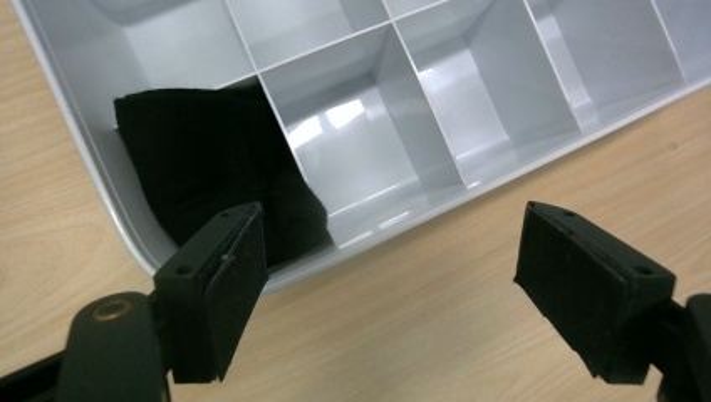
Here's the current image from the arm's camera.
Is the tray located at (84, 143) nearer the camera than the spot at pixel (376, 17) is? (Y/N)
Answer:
Y
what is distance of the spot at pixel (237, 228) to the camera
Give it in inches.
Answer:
The z-distance from the camera to the spot at pixel (237, 228) is 3.2 in.
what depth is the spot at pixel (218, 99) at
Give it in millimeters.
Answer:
The camera sees the spot at pixel (218, 99) at a depth of 140 mm.
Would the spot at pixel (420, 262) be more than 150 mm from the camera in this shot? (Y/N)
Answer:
Y
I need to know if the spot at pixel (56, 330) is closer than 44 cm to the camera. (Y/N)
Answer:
Y
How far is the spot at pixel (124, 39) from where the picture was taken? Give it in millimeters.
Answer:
Looking through the camera, the spot at pixel (124, 39) is about 187 mm away.
